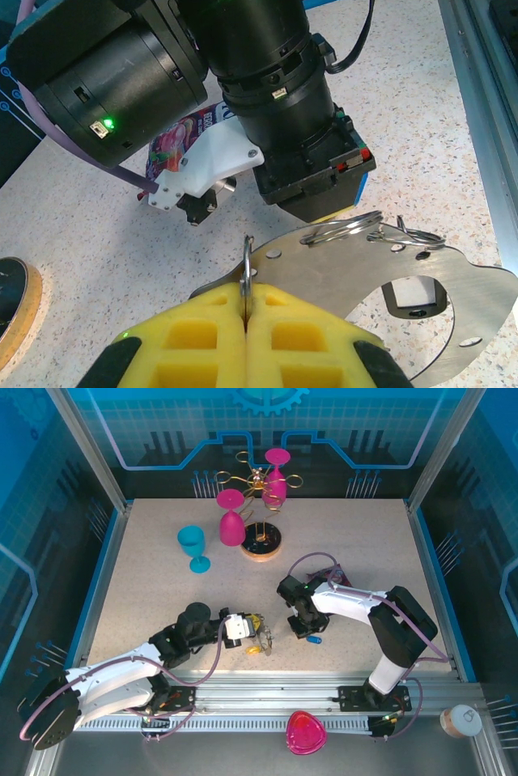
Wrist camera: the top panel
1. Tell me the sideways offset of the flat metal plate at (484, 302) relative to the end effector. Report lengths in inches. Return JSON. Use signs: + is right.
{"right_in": 3.5}
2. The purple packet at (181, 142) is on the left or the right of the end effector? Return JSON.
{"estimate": "left"}
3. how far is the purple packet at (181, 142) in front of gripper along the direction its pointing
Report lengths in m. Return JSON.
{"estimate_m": 0.298}
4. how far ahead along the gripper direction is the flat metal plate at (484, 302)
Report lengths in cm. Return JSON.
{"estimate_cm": 2.3}
